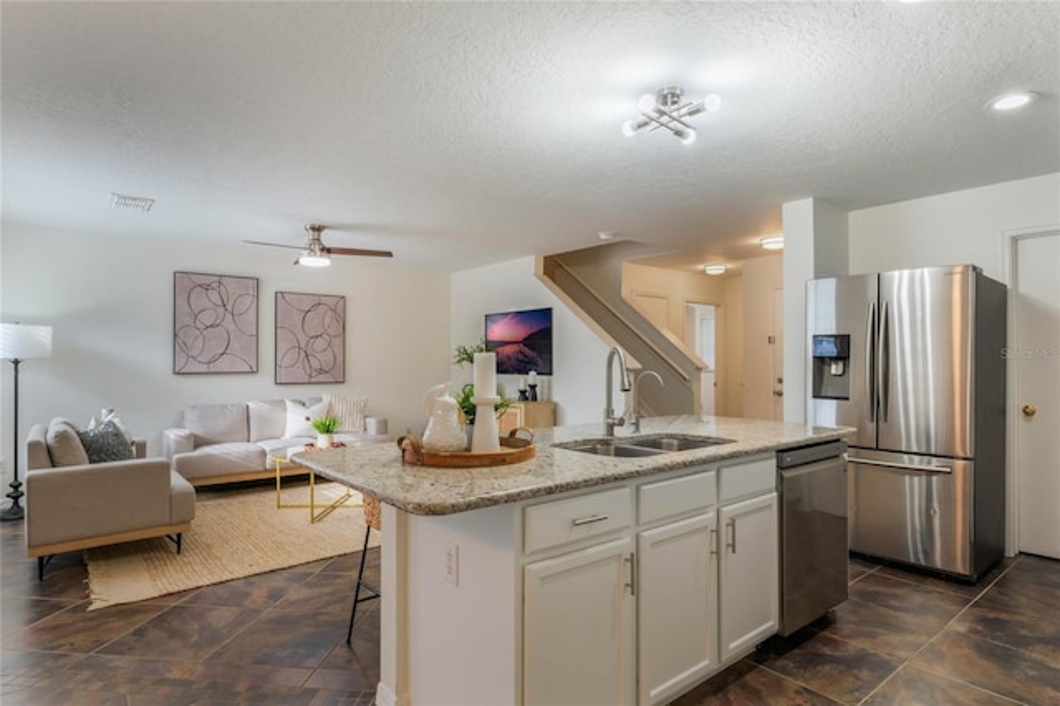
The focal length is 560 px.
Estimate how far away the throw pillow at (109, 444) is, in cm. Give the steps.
Endpoints: (87, 457), (131, 442)
True size ~ 32.3 cm
Apparent size = sqrt((131 - 87)**2 + (457 - 442)**2) = 46 px
Depth = focal length * true size / apparent size = 560 * 32.3 / 46 = 393.2 cm
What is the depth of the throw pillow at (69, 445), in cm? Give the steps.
Endpoints: (60, 418), (60, 467)
True size ~ 31.0 cm
Apparent size = 467 - 418 = 49 px
Depth = focal length * true size / apparent size = 560 * 31.0 / 49 = 354.3 cm
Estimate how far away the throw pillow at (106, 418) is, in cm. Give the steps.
Endpoints: (87, 424), (132, 439)
True size ~ 38.2 cm
Apparent size = sqrt((132 - 87)**2 + (439 - 424)**2) = 47 px
Depth = focal length * true size / apparent size = 560 * 38.2 / 47 = 455.1 cm
